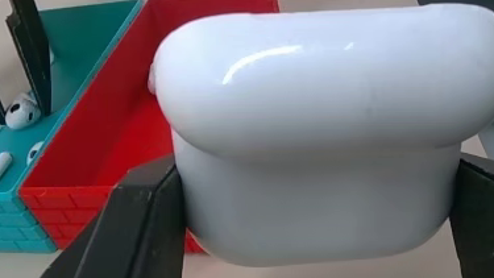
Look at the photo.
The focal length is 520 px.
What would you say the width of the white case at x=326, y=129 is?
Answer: 4.7 centimetres.
